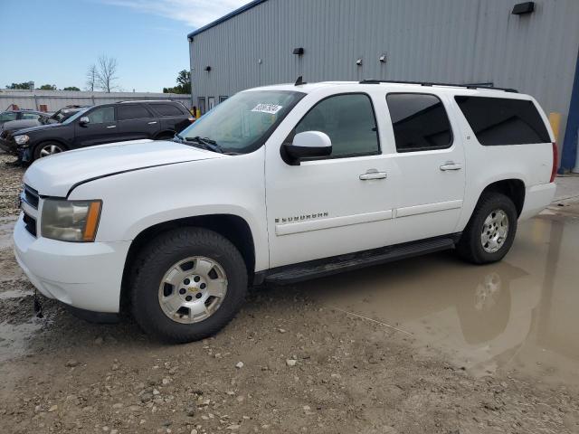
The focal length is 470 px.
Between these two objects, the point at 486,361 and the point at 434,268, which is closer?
the point at 486,361

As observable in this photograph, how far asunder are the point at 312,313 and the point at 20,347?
7.06 feet

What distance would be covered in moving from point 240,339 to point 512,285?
271cm

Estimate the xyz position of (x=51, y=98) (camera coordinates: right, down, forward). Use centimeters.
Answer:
(-1627, -812, 3222)

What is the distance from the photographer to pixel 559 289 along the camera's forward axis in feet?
14.4

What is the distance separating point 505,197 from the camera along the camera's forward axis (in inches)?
191

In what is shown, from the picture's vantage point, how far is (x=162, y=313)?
314cm

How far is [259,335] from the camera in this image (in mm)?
3504

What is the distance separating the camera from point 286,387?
2.87 metres

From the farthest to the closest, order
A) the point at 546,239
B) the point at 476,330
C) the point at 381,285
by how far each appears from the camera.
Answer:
the point at 546,239
the point at 381,285
the point at 476,330

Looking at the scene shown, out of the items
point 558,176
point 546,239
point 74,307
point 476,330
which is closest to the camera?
point 74,307

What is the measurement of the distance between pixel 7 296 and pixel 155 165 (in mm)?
2193

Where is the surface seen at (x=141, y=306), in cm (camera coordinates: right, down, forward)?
(-96, 58, 306)

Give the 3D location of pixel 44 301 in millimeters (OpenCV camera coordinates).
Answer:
(-2093, 724, 4039)

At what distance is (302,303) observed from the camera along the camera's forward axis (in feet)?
13.3

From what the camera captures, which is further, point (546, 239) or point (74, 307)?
point (546, 239)

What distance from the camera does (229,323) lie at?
3602mm

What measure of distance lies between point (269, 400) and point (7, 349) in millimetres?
1925

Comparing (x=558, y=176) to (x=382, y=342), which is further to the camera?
(x=558, y=176)

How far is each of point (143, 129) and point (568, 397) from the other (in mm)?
11476

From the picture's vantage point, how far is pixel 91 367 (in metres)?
3.05

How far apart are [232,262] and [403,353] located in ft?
4.41

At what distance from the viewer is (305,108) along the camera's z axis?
3.59 metres
